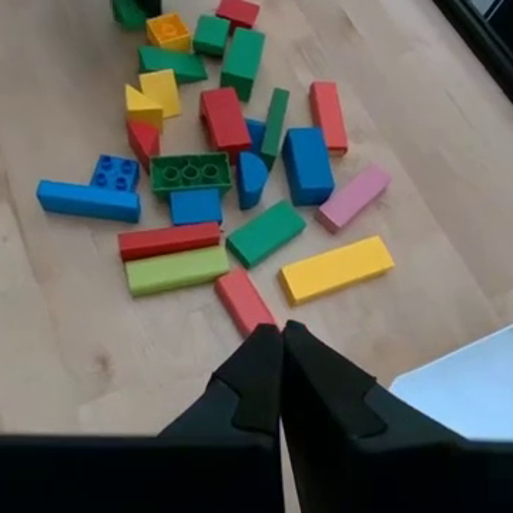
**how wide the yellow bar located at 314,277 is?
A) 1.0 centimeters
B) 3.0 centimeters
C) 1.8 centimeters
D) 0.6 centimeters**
B

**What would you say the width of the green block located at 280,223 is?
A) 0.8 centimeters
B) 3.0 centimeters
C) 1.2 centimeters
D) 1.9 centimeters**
B

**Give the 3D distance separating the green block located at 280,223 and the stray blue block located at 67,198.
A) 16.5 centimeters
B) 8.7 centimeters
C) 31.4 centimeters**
A

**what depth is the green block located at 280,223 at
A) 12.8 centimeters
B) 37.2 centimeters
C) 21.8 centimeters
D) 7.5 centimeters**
B

